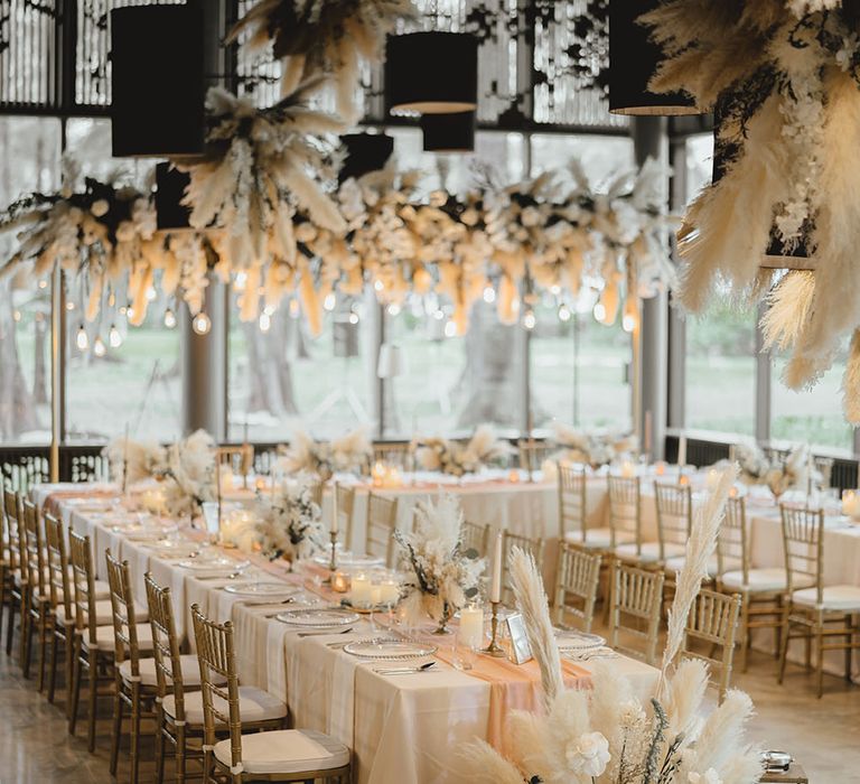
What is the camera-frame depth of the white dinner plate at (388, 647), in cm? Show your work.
Edges: (343, 649), (434, 649)
Actual size across the line of sight ≈ 31.8 cm
Size in pixels = 434 - 343 = 91 px
Focal length ≈ 1380 px
Depth = focal length * actual size / size in pixels = 1380 * 31.8 / 91 = 482.2 cm
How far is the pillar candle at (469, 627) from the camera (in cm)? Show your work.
Edges: (473, 604), (469, 649)
Actual size across the line of sight ≈ 15.5 cm
Size in pixels = sqrt((473 - 469)^2 + (649 - 604)^2) = 45 px
Depth = focal length * actual size / size in pixels = 1380 * 15.5 / 45 = 475.3 cm
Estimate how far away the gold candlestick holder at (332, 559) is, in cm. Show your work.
Edges: (334, 530), (331, 588)
Actual size across the line of sight ≈ 25.9 cm
Size in pixels = sqrt((334 - 331)^2 + (588 - 530)^2) = 58 px
Depth = focal length * actual size / size in pixels = 1380 * 25.9 / 58 = 616.2 cm
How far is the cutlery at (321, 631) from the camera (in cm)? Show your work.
Edges: (295, 632), (352, 628)
Actual size across the line of sight ≈ 21.1 cm
Size in pixels = sqrt((352 - 295)^2 + (632 - 628)^2) = 57 px
Depth = focal length * actual size / size in pixels = 1380 * 21.1 / 57 = 510.8 cm
